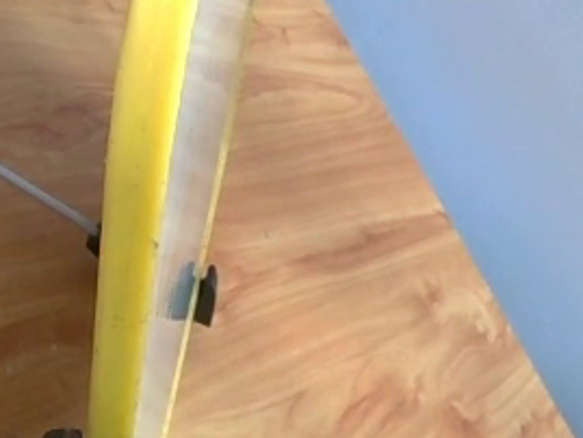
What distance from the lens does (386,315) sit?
2.093ft

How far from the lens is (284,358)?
20.55 inches

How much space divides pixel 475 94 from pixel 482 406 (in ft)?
0.944

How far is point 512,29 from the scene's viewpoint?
0.830 meters

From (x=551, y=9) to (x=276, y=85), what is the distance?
10.18 inches

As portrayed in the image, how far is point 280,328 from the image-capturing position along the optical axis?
0.534 m

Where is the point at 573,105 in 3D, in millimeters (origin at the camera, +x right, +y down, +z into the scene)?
(216, -86, 815)

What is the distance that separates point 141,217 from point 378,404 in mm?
493

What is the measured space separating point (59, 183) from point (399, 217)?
339mm

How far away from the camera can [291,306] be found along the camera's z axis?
1.816 ft

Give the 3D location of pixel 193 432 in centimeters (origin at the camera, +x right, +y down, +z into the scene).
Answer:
(-4.6, 10.0, 43.2)

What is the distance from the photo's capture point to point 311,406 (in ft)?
1.702

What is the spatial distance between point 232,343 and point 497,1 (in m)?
0.457

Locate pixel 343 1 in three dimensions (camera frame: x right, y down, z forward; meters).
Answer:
(0.040, -0.191, 0.891)

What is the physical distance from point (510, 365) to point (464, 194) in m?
0.173

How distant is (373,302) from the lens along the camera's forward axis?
0.633 metres

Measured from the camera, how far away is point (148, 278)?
0.103 metres

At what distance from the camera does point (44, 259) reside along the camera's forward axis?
0.413 m
